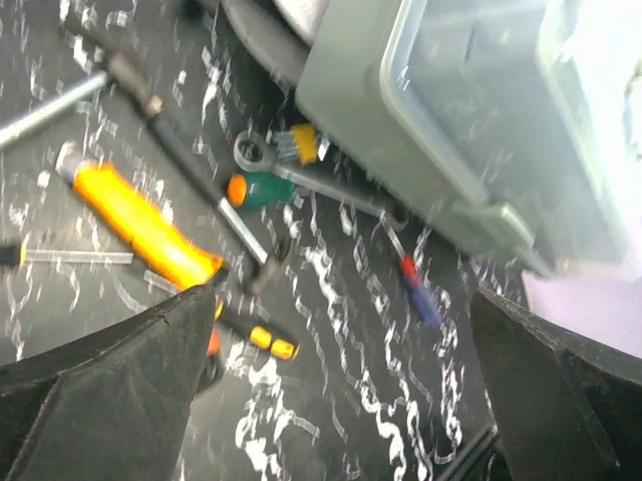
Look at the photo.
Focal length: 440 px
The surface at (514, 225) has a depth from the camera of 383 mm.
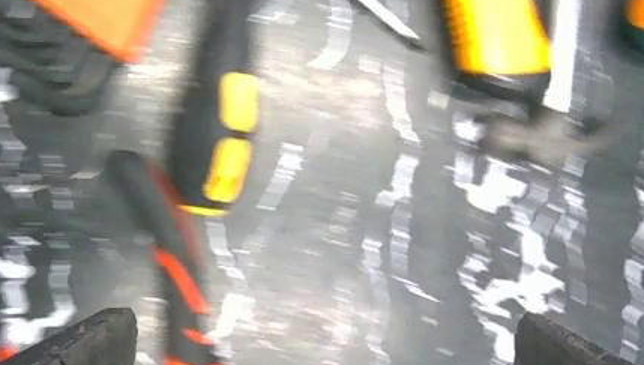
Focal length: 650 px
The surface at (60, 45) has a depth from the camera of 223 mm.
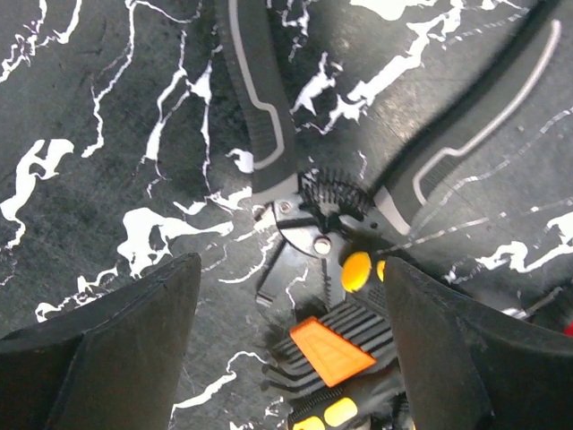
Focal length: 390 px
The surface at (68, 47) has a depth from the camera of 142 mm.
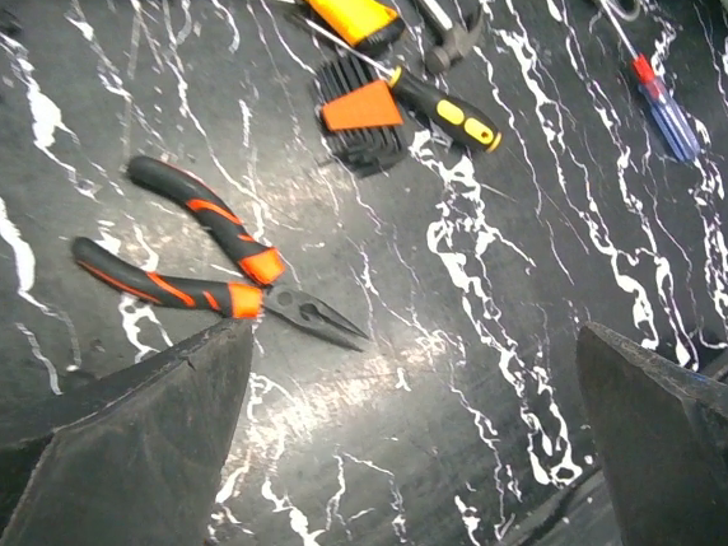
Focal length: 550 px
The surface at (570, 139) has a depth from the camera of 423 mm.
